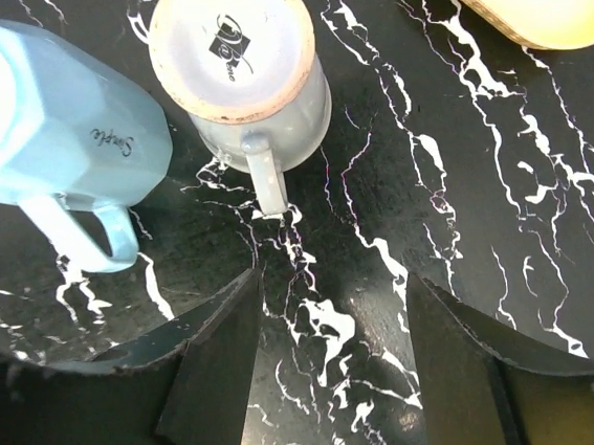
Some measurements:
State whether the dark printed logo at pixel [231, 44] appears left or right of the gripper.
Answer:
left
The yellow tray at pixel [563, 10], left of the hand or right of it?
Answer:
right
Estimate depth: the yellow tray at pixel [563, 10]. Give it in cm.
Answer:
25.6 centimeters
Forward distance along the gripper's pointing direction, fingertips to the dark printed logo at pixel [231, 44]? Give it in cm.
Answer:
8.7 centimeters
